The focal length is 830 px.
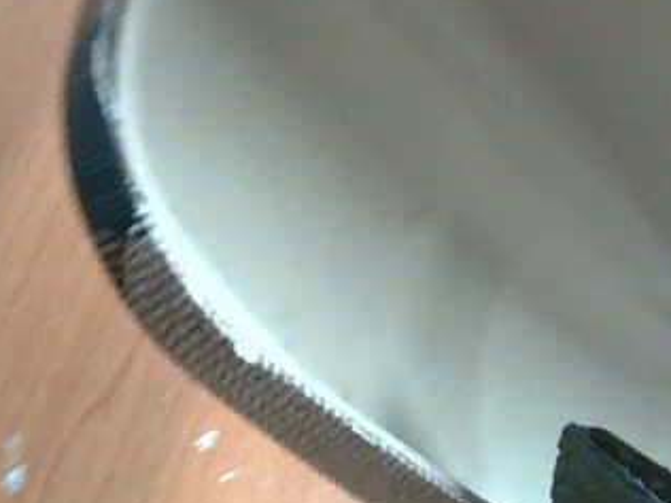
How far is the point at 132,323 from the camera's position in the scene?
267 millimetres

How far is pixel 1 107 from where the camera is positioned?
0.937ft

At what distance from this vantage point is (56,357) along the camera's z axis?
24.8cm

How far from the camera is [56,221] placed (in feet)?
0.89

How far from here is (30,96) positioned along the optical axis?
0.29 meters
